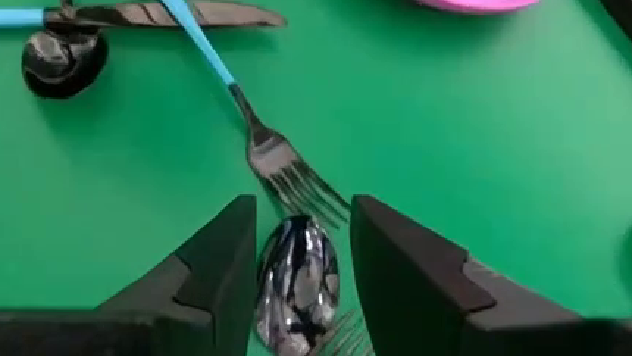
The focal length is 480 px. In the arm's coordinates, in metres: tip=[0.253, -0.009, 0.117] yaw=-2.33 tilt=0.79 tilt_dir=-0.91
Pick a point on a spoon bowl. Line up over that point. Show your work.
Spoon bowl: pixel (296, 277)
Where the gripper would land: (241, 276)
Error right in the picture ≈ 0.024 m
Error up in the picture ≈ -0.001 m
Picture right, in the arm's axes = (cos(yaw), sin(yaw)) = (cos(-2.33), sin(-2.33)) = (-0.688, -0.725)
Picture up, in the arm's axes = (-sin(yaw), cos(yaw)) = (0.725, -0.688)
Move = error right · picture right + error up · picture up = 0.024 · (-0.688, -0.725) + (-0.001) · (0.725, -0.688) = (-0.017, -0.017) m
New position = tip + move = (0.253, -0.009) + (-0.017, -0.017) = (0.236, -0.026) m
Length of the move = √((-0.017)² + (-0.017)²) = 0.024 m
Lined up before moving (within 0.02 m)? 0.024 ≥ 0.02, so no
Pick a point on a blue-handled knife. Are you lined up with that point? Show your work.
Blue-handled knife: pixel (140, 16)
Where the gripper would land: (241, 276)
Error right in the picture ≈ -0.058 m
Error up in the picture ≈ 0.132 m
Picture right, in the arm's axes = (cos(yaw), sin(yaw)) = (cos(-2.33), sin(-2.33)) = (-0.688, -0.725)
Picture up, in the arm's axes = (-sin(yaw), cos(yaw)) = (0.725, -0.688)
Move = error right · picture right + error up · picture up = -0.058 · (-0.688, -0.725) + 0.132 · (0.725, -0.688) = (0.136, -0.049) m
New position = tip + move = (0.253, -0.009) + (0.136, -0.049) = (0.389, -0.058) m
Length of the move = √(0.136² + (-0.049)²) = 0.145 m
Lined up (within 0.02 m)? 0.145 ≥ 0.02, so no
